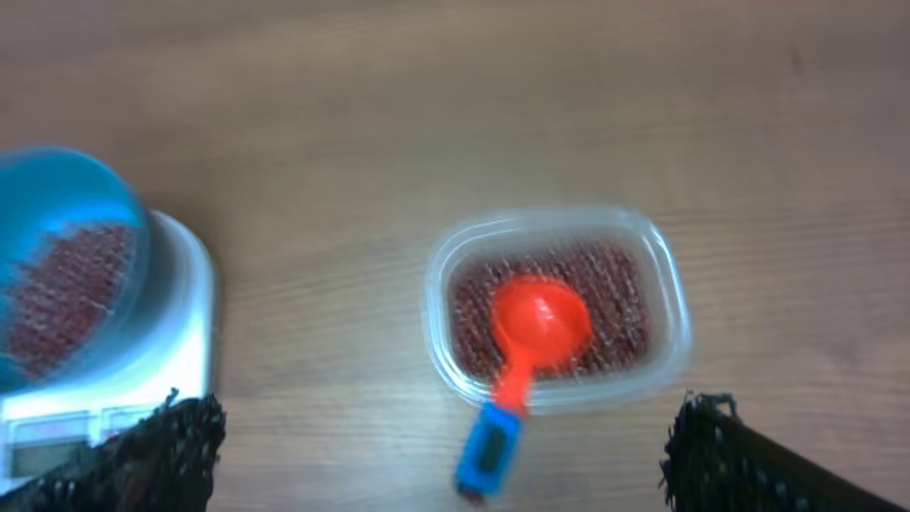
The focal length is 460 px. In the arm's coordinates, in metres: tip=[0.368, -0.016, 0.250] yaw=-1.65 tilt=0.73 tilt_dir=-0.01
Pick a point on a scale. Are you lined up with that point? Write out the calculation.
Scale: at (61, 417)
Where the gripper would land if it went straight down: (472, 405)
Error right in the image: about -0.306 m
Error up in the image: about -0.012 m
Image right, in the arm's axes = (cos(yaw), sin(yaw)) = (cos(-1.65), sin(-1.65)) = (-0.079, -0.997)
Image up, in the arm's axes = (-sin(yaw), cos(yaw)) = (0.997, -0.079)
Move = error right * image right + error up * image up = -0.306 * (-0.079, -0.997) + (-0.012) * (0.997, -0.079) = (0.012, 0.306) m
Target = tip + move = (0.368, -0.016) + (0.012, 0.306) = (0.380, 0.290) m
Length of the move = sqrt(0.012^2 + 0.306^2) = 0.306 m
Lined up (within 0.02 m)? 0.306 >= 0.02, so no
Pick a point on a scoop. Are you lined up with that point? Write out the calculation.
Scoop: at (542, 319)
Where the gripper would land if it went straight down: (472, 405)
Error right in the image: about 0.050 m
Error up in the image: about 0.059 m
Image right, in the arm's axes = (cos(yaw), sin(yaw)) = (cos(-1.65), sin(-1.65)) = (-0.079, -0.997)
Image up, in the arm's axes = (-sin(yaw), cos(yaw)) = (0.997, -0.079)
Move = error right * image right + error up * image up = 0.050 * (-0.079, -0.997) + 0.059 * (0.997, -0.079) = (0.055, -0.055) m
Target = tip + move = (0.368, -0.016) + (0.055, -0.055) = (0.423, -0.071) m
Length of the move = sqrt(0.055^2 + (-0.055)^2) = 0.078 m
Lined up (within 0.02 m)? 0.078 >= 0.02, so no
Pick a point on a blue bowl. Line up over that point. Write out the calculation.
Blue bowl: at (64, 192)
Where the gripper would land if it went straight down: (472, 405)
Error right in the image: about -0.307 m
Error up in the image: about 0.150 m
Image right, in the arm's axes = (cos(yaw), sin(yaw)) = (cos(-1.65), sin(-1.65)) = (-0.079, -0.997)
Image up, in the arm's axes = (-sin(yaw), cos(yaw)) = (0.997, -0.079)
Move = error right * image right + error up * image up = -0.307 * (-0.079, -0.997) + 0.150 * (0.997, -0.079) = (0.174, 0.294) m
Target = tip + move = (0.368, -0.016) + (0.174, 0.294) = (0.542, 0.278) m
Length of the move = sqrt(0.174^2 + 0.294^2) = 0.342 m
Lined up already (within 0.02 m)? 0.342 >= 0.02, so no
